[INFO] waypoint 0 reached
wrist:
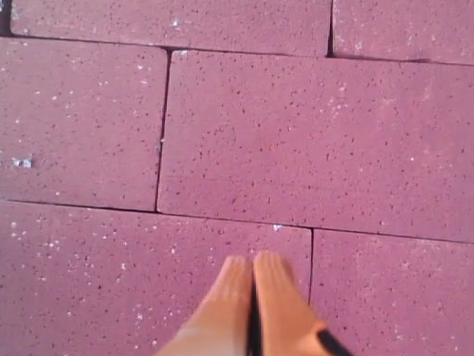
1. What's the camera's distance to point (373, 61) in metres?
approximately 0.31 m
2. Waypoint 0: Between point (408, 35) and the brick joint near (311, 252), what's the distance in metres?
approximately 0.17 m
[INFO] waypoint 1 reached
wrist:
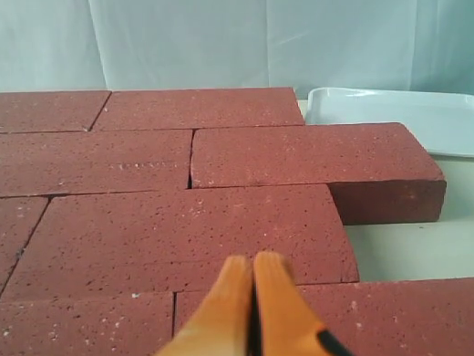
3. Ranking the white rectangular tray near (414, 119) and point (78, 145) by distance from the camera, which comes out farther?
the white rectangular tray near (414, 119)
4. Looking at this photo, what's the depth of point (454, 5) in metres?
approximately 0.65 m
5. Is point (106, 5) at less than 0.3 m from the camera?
no
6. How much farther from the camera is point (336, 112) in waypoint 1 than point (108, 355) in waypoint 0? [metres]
0.33 m
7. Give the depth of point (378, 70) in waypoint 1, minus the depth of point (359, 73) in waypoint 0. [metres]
0.39 m
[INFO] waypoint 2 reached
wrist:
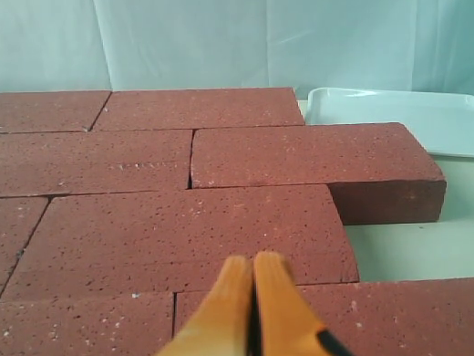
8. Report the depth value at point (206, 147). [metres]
approximately 0.46 m
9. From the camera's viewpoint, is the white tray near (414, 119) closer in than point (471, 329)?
no
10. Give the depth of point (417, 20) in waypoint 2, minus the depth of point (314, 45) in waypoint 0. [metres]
0.35 m
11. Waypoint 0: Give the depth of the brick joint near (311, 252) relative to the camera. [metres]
approximately 0.31 m
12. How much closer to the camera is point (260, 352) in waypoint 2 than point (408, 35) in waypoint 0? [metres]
0.21 m
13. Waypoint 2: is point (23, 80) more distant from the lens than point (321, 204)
yes
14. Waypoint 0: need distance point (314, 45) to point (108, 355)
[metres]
approximately 0.26 m
